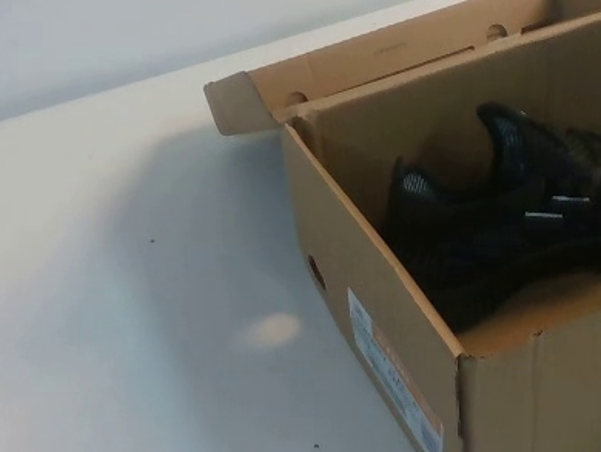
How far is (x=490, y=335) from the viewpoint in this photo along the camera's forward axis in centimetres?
55.6

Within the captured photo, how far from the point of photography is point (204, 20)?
854 mm

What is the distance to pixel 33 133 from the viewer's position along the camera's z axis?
803 millimetres

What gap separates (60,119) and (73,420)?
334 millimetres

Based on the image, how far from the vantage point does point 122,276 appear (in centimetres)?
65.1

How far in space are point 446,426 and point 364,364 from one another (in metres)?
0.122

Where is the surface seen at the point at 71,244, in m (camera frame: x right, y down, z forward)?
(-0.163, 0.013, 0.684)

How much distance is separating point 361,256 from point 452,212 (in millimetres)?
75

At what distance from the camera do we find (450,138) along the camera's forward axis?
595 millimetres

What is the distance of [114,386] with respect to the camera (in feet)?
1.890

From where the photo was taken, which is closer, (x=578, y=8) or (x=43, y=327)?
(x=43, y=327)

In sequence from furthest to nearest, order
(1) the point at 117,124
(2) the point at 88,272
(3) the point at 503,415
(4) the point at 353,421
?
(1) the point at 117,124 → (2) the point at 88,272 → (4) the point at 353,421 → (3) the point at 503,415

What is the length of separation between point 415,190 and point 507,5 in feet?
1.116

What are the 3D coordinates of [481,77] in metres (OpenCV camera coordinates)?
(0.113, -0.093, 0.577)

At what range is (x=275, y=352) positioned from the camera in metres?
0.577

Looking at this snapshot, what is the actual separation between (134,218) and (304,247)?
0.160m

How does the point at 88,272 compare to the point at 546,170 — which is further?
the point at 88,272

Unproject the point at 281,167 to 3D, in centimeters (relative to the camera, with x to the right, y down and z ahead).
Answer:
(-1.5, -4.5, 72.2)

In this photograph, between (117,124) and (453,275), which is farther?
(117,124)

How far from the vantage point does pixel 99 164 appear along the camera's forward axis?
755 mm

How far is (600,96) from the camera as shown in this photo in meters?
0.624

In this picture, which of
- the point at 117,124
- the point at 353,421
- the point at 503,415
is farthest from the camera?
the point at 117,124

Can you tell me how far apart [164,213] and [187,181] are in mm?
40
